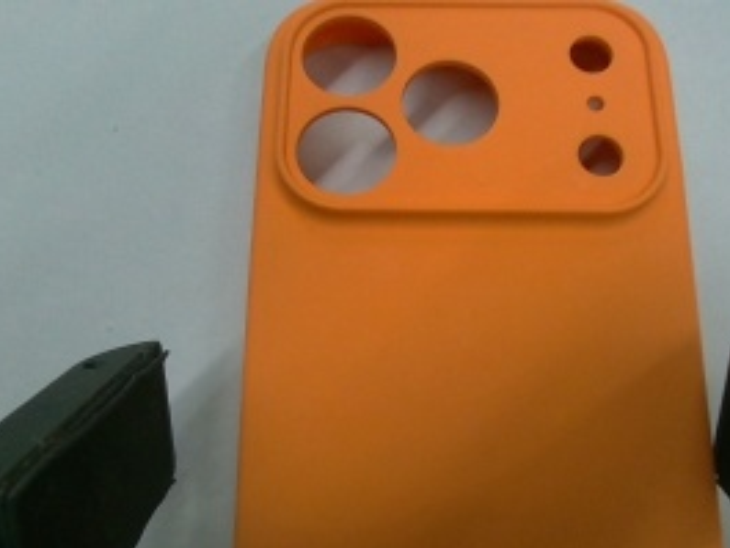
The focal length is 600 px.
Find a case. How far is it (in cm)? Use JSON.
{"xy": [472, 414], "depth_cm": 8.5}
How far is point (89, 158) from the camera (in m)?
0.118
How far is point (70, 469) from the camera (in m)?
0.066
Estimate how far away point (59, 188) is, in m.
0.117
